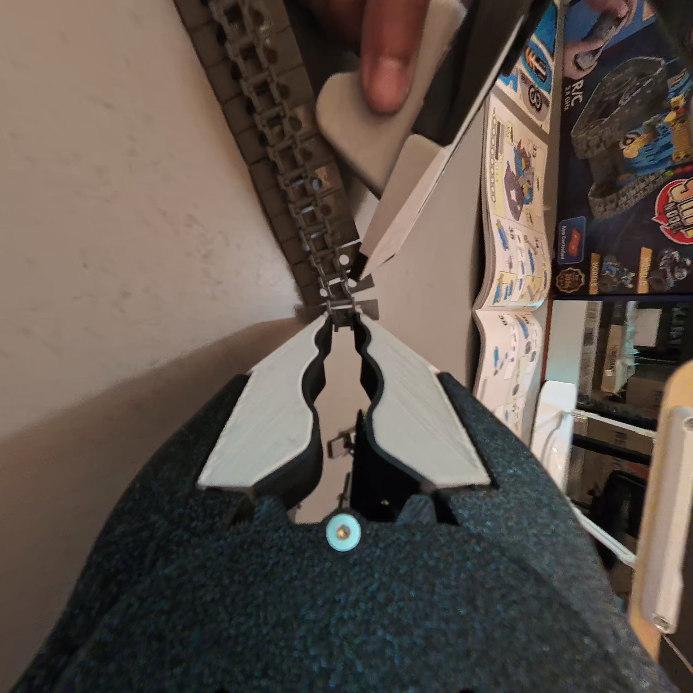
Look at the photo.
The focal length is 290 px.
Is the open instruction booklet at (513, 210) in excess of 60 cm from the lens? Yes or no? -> No.
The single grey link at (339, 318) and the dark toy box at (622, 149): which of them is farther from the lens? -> dark toy box
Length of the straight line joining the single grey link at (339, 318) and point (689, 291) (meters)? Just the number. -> 0.372
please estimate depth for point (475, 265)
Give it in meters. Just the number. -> 0.264
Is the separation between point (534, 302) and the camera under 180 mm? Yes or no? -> No.
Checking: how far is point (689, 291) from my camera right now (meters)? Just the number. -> 0.287
